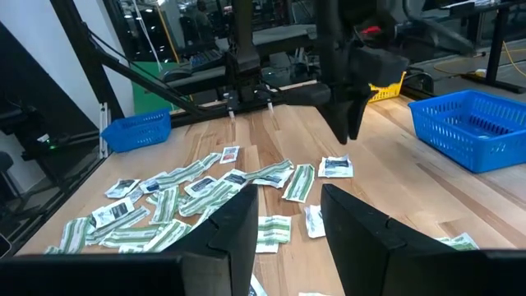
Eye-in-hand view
How far laterally do the gripper fingers have to travel to be aligned with the green-striped bandage packet at (298, 188)?
[a] 3.4 centimetres to the left [b] 3.4 centimetres to the right
-> b
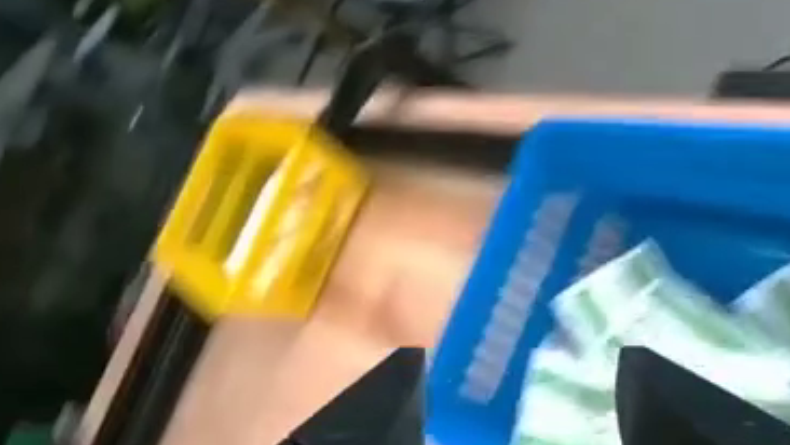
How far laterally do the gripper fingers have to travel to be aligned with the yellow bin at (281, 223)?
[a] 11.1 centimetres to the left [b] 11.1 centimetres to the right
-> a
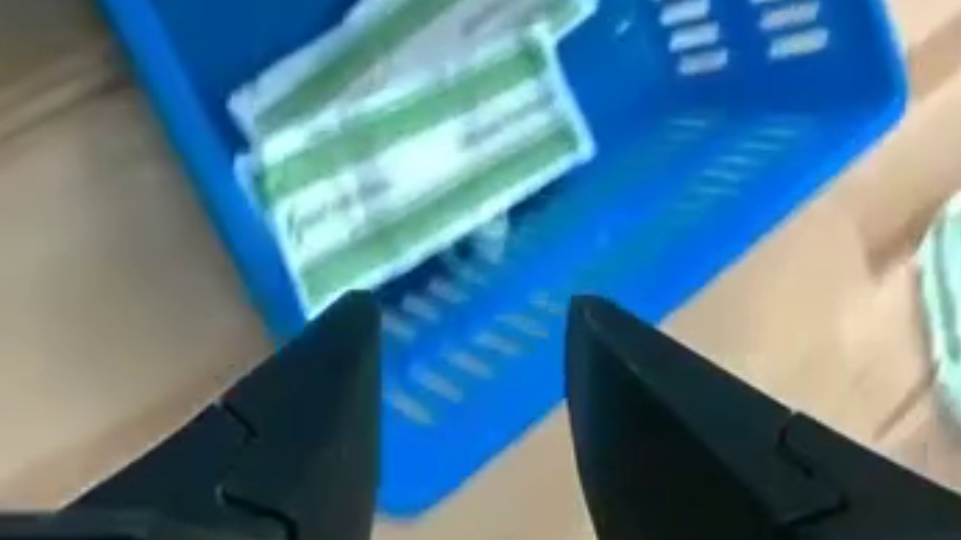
How far laterally do the gripper fingers have to travel to be aligned with the green-striped bandage packet at (408, 162)?
-> 0.9 centimetres to the left
